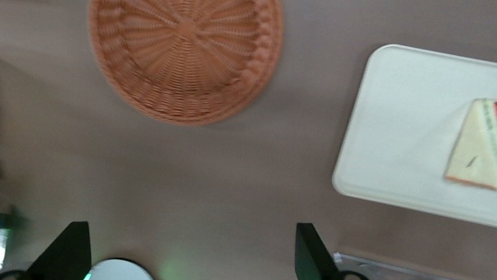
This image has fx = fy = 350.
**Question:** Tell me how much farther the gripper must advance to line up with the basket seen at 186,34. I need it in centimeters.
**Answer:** 42.2 centimeters

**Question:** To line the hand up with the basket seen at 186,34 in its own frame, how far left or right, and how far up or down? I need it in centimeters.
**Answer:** left: 4.2 centimeters, up: 11.4 centimeters

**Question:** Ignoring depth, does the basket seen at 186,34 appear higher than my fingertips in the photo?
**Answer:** yes

